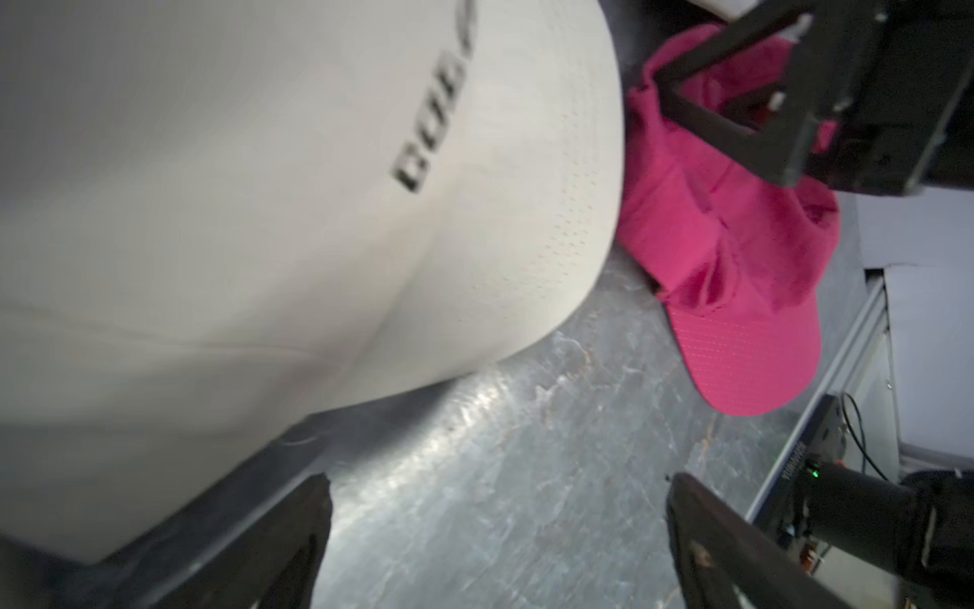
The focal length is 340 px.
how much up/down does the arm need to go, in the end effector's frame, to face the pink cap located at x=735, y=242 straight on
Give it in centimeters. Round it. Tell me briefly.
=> Just 2cm up.
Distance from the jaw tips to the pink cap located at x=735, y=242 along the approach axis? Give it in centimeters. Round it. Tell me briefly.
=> About 14cm.
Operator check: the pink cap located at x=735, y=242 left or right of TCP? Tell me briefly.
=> The pink cap located at x=735, y=242? right.
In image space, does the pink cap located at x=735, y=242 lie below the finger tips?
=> No.
